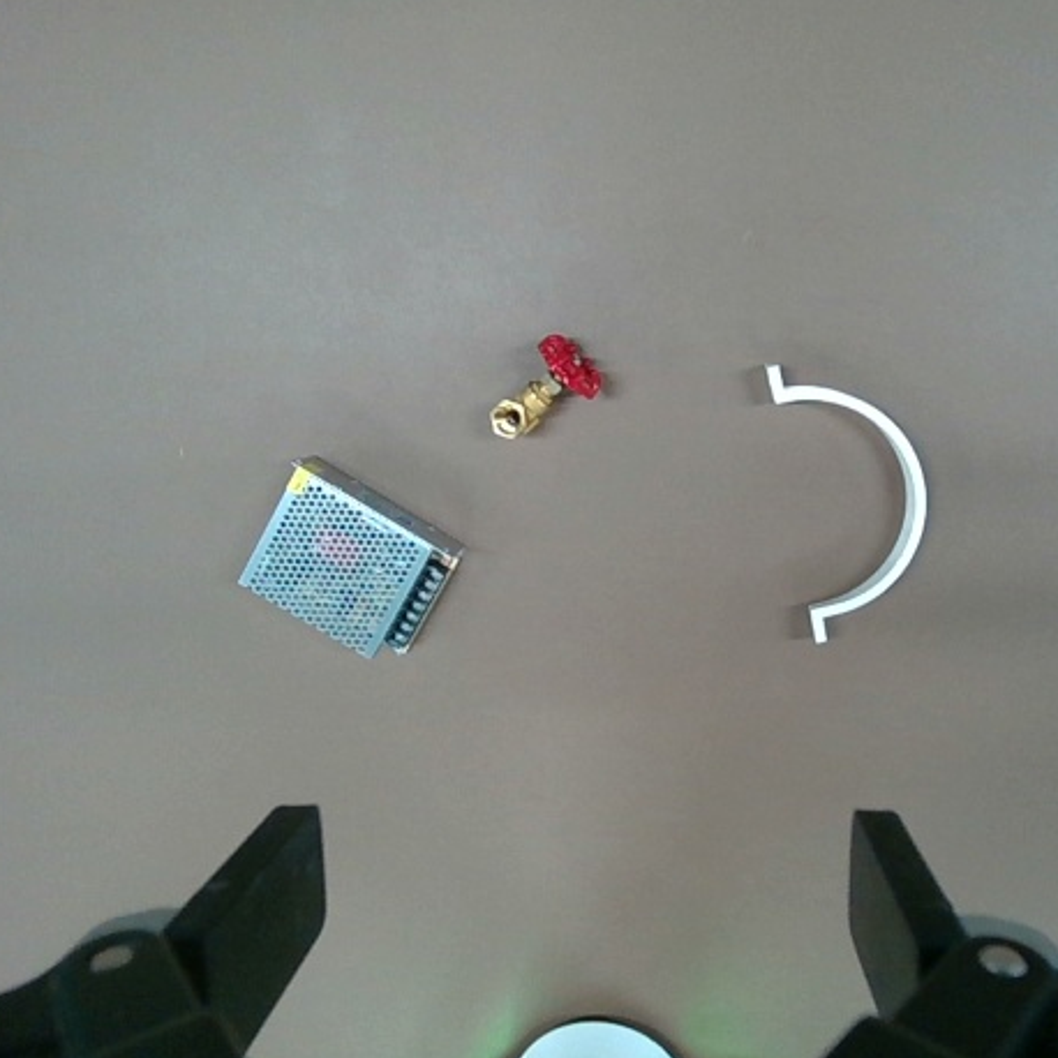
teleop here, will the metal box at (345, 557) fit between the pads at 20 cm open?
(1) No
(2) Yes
2
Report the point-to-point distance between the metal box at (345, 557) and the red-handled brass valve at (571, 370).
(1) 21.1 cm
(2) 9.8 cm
1
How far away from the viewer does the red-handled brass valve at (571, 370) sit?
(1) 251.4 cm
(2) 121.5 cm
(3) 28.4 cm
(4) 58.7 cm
4
